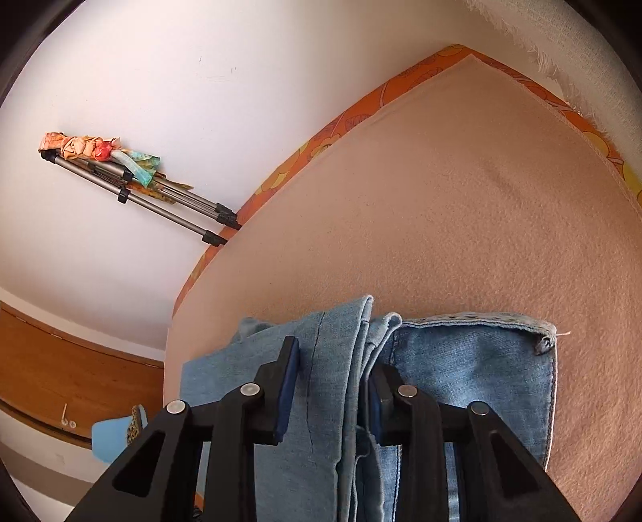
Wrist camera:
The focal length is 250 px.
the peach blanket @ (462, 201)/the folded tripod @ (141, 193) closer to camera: The peach blanket.
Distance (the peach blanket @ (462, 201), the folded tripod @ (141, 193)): 21.4 inches.
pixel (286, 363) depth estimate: 3.8 inches.
